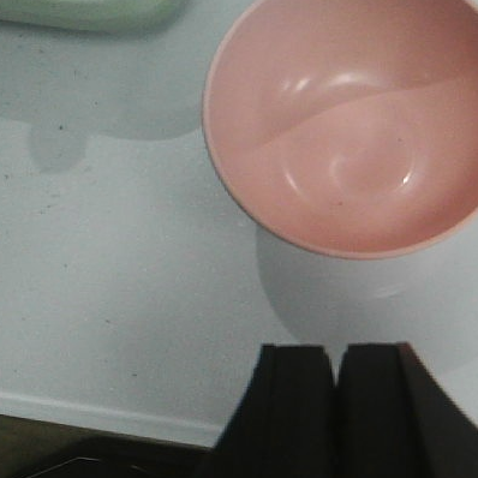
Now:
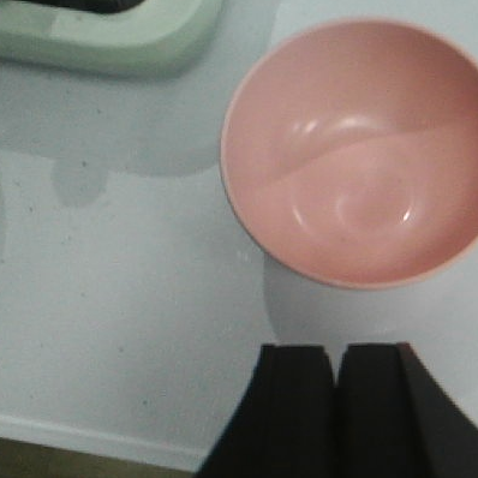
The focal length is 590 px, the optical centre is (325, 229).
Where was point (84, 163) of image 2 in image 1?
[62, 127]
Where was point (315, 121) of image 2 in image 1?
[307, 78]
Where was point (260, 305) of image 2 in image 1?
[252, 275]
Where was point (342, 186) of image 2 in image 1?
[337, 148]
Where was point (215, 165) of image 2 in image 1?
[199, 127]
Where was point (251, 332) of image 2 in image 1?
[244, 302]
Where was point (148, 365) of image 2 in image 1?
[137, 339]
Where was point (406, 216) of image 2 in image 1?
[407, 179]
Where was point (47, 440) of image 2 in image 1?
[34, 417]
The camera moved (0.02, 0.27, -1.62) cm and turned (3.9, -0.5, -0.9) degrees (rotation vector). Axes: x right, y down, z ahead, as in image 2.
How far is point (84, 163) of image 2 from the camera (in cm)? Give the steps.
Same point in image 1: (62, 127)
Lens distortion: small
Without the rotation = (62, 127) rotated by (-3.9, 0.5, 0.9) degrees = (72, 164)
Disparity in x = 72 - 84 = -12 px
Pixels from centre = 72 - 325 = -253 px
Depth = (focal length · move right - pixels from centre · move ahead) / disparity = (590 · 0.02 - (-253) · (-1.62)) / (-12) = (11.8 - 409.86) / (-12) = -398.06 / (-12) = 33.2 cm
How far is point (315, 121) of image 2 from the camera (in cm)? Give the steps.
Same point in image 1: (307, 78)
Lens distortion: small
Without the rotation = (307, 78) rotated by (-3.9, 0.5, 0.9) degrees = (314, 120)
Disparity in x = 314 - 315 = -1 px, too small to triangulate
Depth by eye ≈ 30.1 cm
